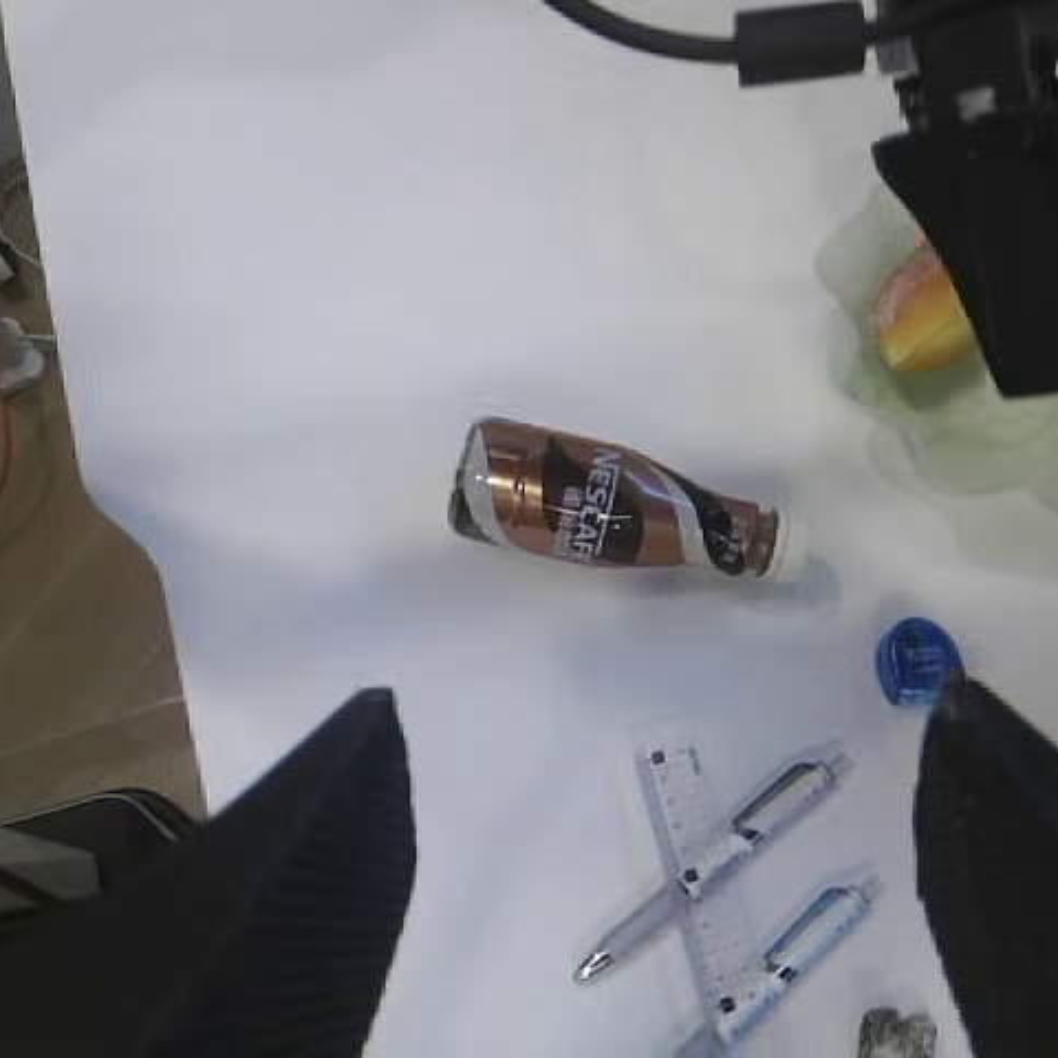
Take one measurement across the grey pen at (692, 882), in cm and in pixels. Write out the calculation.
True span: about 13.7 cm
Edge pixels: (584, 981), (826, 763)
Span in the image = sqrt((826 - 584)^2 + (981 - 763)^2) = 326 px
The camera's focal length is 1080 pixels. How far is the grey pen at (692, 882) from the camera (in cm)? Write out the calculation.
Distance from the camera = focal length * true span / span in the image = 1080 * 13.7 / 326 = 45.4 cm
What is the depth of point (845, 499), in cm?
56.4
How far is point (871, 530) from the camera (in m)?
0.557
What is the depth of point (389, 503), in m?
0.527
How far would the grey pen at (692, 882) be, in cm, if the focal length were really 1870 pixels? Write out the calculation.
Distance from the camera = focal length * true span / span in the image = 1870 * 13.7 / 326 = 78.6 cm
